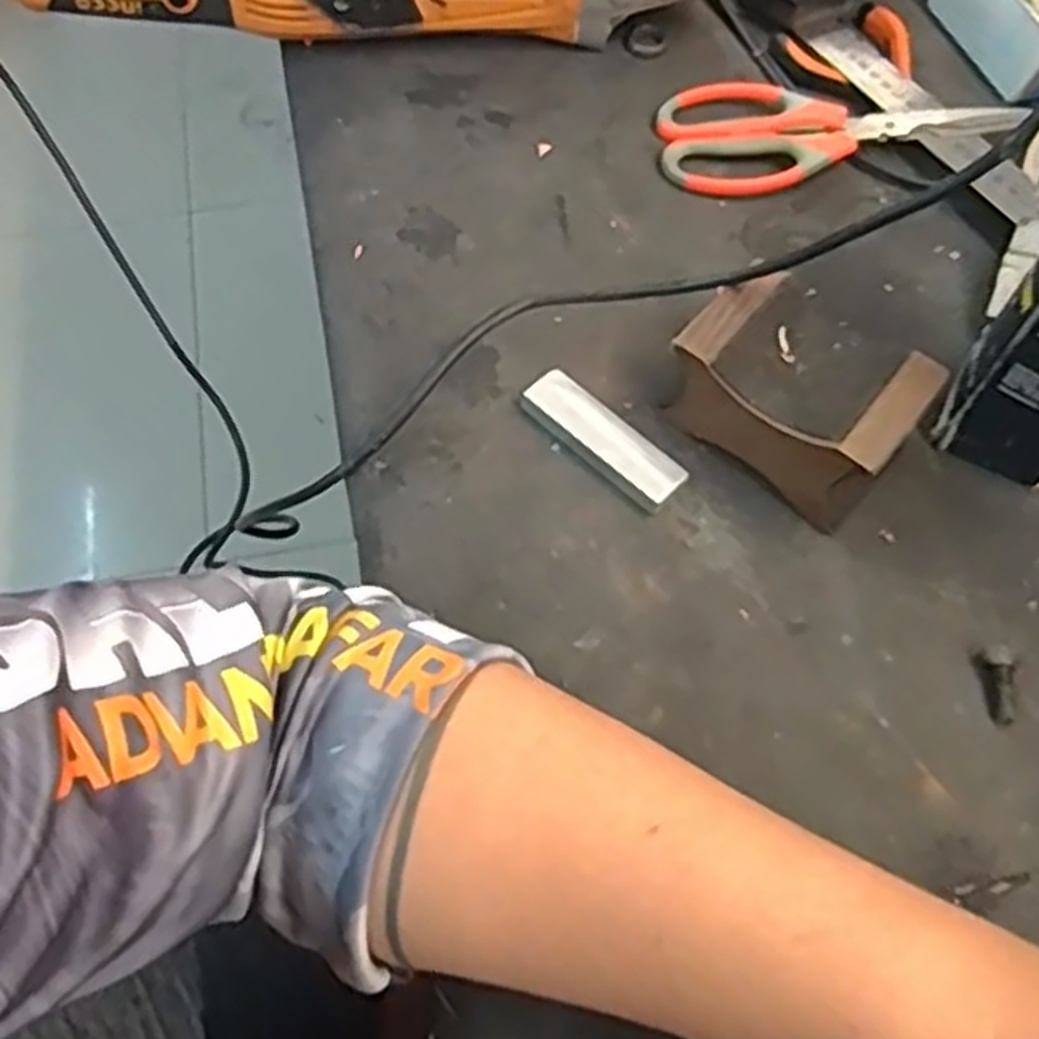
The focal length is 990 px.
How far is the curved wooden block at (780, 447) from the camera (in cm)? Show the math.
Edge pixels: (692, 317), (890, 464)
Real span parallel to the image plane ≈ 10.7 cm
Span in pixels = √((890 - 692)² + (464 - 317)²) = 247 px
Depth = focal length × real span / span in pixels = 990 × 10.7 / 247 = 42.9 cm
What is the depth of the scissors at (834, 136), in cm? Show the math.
Edge pixels: (654, 115), (1028, 115)
Real span parallel to the image plane ≈ 20.8 cm
Span in pixels = 1028 - 654 = 374 px
Depth = focal length × real span / span in pixels = 990 × 20.8 / 374 = 55.1 cm
